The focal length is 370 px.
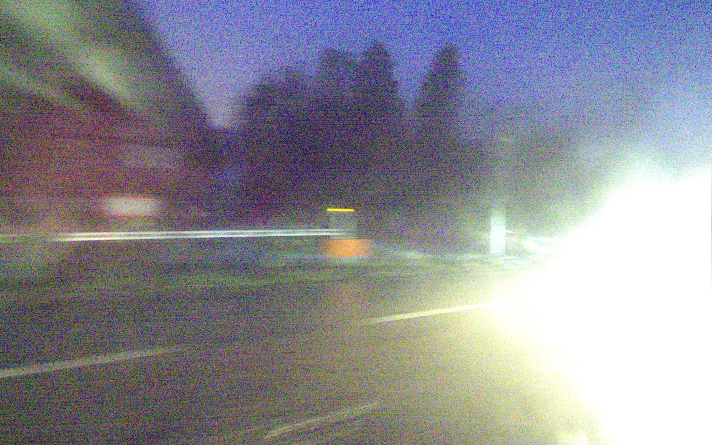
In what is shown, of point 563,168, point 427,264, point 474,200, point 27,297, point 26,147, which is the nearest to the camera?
point 27,297

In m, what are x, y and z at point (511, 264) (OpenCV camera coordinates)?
(5.72, 1.41, 13.66)

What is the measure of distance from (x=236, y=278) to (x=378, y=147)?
1393 centimetres

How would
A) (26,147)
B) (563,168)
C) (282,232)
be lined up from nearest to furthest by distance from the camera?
1. (282,232)
2. (26,147)
3. (563,168)

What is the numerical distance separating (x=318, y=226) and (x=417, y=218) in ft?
28.2

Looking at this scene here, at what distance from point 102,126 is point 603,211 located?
109ft

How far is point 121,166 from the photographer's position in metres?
17.2

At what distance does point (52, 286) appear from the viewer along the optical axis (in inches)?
301

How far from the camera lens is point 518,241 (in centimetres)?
2079

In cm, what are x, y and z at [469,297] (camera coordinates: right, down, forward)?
(219, 137, 722)

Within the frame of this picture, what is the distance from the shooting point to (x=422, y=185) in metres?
21.8

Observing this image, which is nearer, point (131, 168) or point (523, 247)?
point (131, 168)

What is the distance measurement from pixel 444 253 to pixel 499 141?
16.9 feet

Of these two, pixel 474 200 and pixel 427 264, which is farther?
pixel 474 200

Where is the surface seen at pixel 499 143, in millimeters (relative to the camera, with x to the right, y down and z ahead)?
(5875, -3279, 15207)

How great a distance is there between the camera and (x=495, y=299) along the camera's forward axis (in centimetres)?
729

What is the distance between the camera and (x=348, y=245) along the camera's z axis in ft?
37.1

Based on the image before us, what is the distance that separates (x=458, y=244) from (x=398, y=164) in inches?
209

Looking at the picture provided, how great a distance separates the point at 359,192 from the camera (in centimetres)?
1687

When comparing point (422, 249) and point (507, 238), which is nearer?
point (422, 249)

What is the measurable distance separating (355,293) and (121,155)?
592 inches

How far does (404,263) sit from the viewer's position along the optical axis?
1167cm

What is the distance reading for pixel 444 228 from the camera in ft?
62.4
